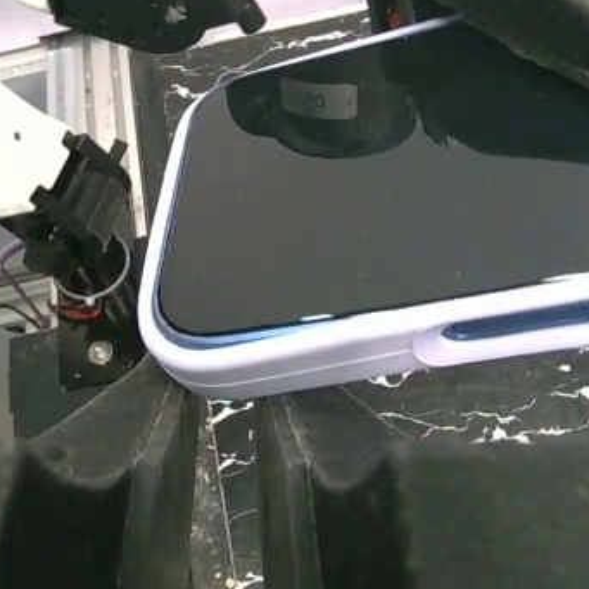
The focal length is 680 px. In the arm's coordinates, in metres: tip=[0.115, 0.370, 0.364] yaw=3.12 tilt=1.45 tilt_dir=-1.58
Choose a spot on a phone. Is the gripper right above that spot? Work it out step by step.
Phone: at (396, 202)
Where the gripper would land: (227, 326)
Gap right in the picture ≈ 0.032 m
Gap up in the picture ≈ -0.009 m (measured parallel to the ground, though from here the point appears above the landing spot)
Picture right, in the arm's axes = (cos(yaw), sin(yaw)) = (cos(3.12), sin(3.12)) = (-1.000, 0.022)
Picture up, in the arm's axes = (-sin(yaw), cos(yaw)) = (-0.022, -1.000)
Move = gap right × picture right + gap up × picture up = 0.032 × (-1.000, 0.022) + (-0.009) × (-0.022, -1.000) = (-0.032, 0.010) m
Goal = tip + move = (0.115, 0.370) + (-0.032, 0.010) = (0.083, 0.380) m
Distance to move = √((-0.032)² + 0.010²) = 0.034 m
Lined up (within 0.02 m)? 0.034 ≥ 0.02, so no
